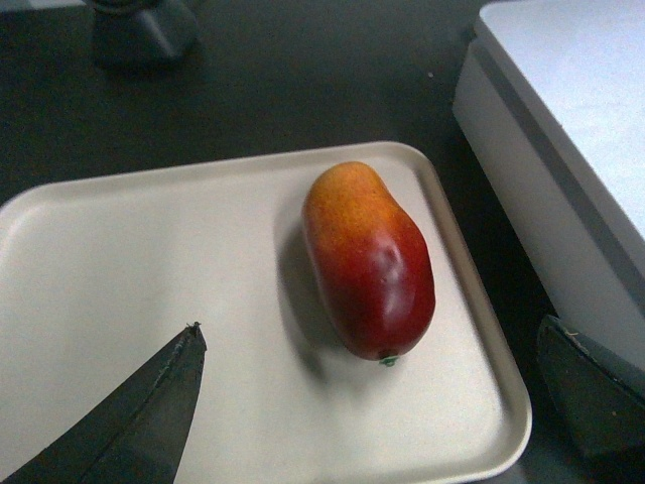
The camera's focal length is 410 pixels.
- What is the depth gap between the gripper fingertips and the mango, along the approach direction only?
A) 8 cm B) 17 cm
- A)
